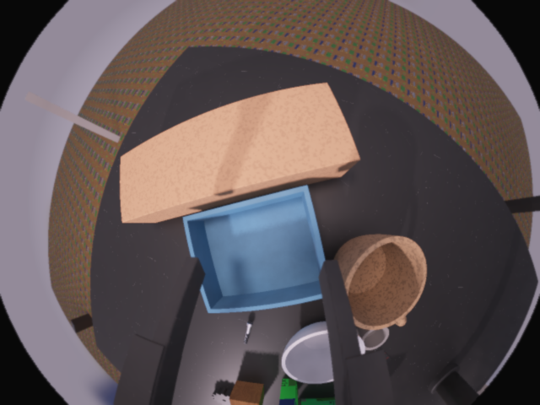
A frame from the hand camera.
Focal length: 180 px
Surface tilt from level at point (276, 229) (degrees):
0
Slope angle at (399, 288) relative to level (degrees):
87
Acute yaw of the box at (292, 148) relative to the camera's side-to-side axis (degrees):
13
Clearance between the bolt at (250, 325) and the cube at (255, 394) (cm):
9.8
